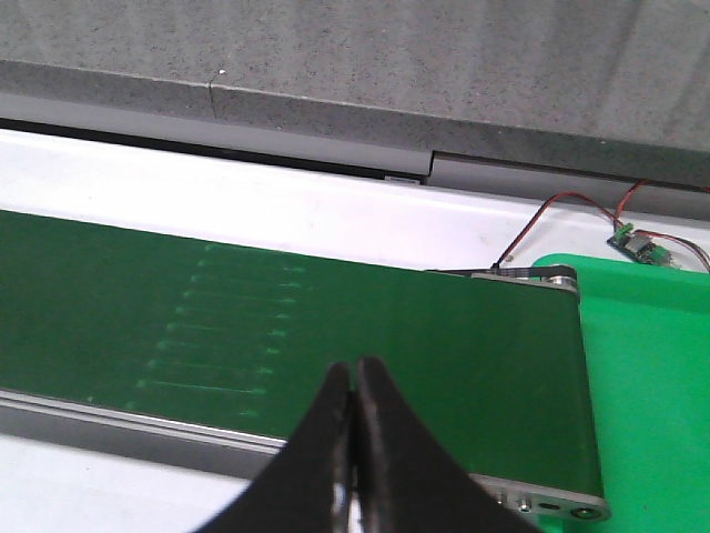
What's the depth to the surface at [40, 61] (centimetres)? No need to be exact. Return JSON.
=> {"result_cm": 55}
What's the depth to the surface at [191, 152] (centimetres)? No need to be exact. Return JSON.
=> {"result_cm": 60}
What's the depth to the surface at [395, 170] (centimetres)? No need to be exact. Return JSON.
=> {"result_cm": 59}
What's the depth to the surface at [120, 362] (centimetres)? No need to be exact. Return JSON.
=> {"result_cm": 35}
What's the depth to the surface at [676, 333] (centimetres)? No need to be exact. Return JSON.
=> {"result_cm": 46}
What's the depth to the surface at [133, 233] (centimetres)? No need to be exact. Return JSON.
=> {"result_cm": 43}
